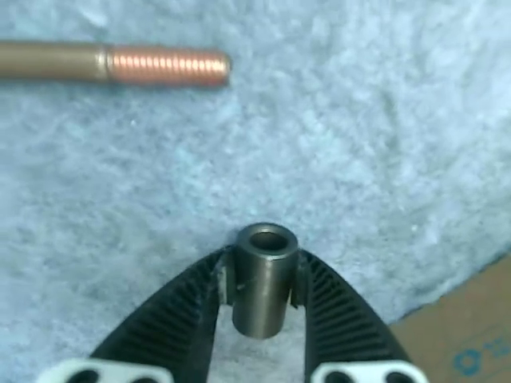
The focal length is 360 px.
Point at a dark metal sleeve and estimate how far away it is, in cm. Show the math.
Position in the image: (262, 275)
Opposite edges: (235, 280), (293, 281)
Size in the image = √((293 − 235)² + (281 − 280)²) = 58 px
True size ≈ 1.7 cm
Depth = focal length × true size ÷ size in the image = 360 × 1.7 ÷ 58 = 10.6 cm
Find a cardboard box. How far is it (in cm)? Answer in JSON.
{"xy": [463, 339], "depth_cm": 10.6}
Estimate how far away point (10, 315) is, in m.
0.136
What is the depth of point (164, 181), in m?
0.105
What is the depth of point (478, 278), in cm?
11.5
